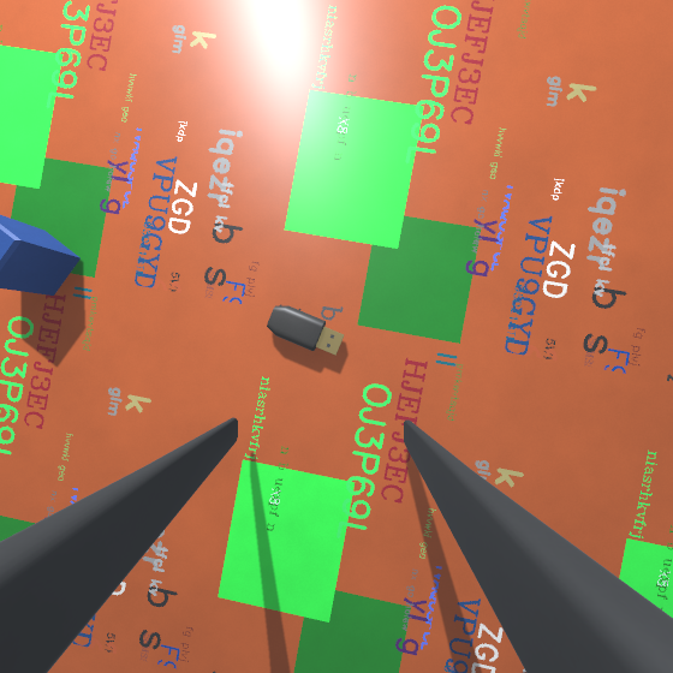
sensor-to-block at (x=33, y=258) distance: 11.9cm
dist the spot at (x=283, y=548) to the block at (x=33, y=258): 20.3cm
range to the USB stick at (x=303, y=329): 12.3cm
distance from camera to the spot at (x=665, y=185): 12.6cm
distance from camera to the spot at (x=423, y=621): 13.1cm
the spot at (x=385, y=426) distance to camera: 13.1cm
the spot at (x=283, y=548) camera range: 13.4cm
